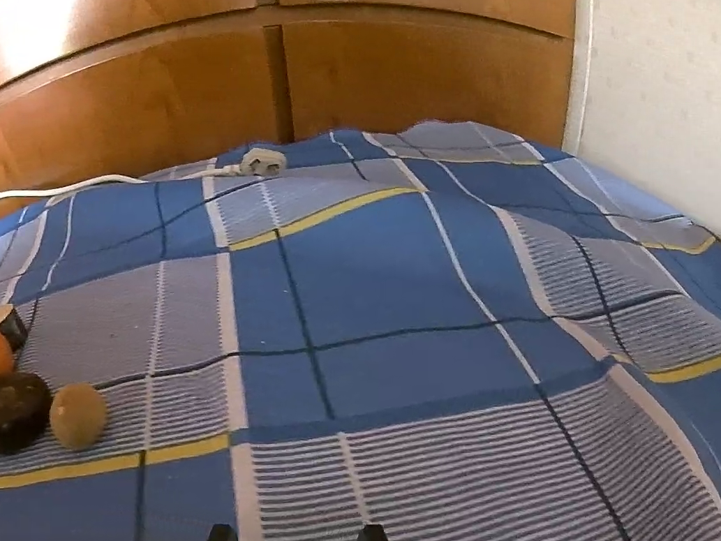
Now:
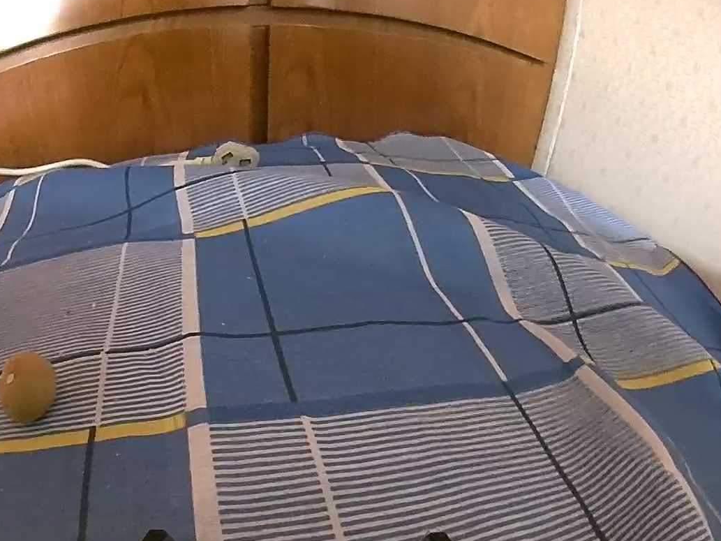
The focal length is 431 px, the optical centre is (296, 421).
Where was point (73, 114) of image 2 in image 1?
[98, 130]
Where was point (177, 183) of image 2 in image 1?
[207, 195]
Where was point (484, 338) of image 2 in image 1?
[516, 340]
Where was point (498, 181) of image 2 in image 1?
[529, 164]
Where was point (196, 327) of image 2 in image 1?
[235, 346]
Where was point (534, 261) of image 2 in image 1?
[566, 254]
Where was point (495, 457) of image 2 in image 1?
[527, 464]
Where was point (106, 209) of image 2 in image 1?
[139, 226]
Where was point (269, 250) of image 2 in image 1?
[302, 260]
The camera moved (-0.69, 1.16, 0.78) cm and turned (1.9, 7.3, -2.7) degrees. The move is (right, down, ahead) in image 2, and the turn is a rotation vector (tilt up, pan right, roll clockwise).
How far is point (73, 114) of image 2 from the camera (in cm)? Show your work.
In image 1: (98, 130)
Lens distortion: too large to triangulate
Depth by eye ≈ 32.5 cm
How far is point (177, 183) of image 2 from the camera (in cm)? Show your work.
In image 1: (207, 195)
Lens distortion: too large to triangulate
Depth by eye ≈ 25.9 cm
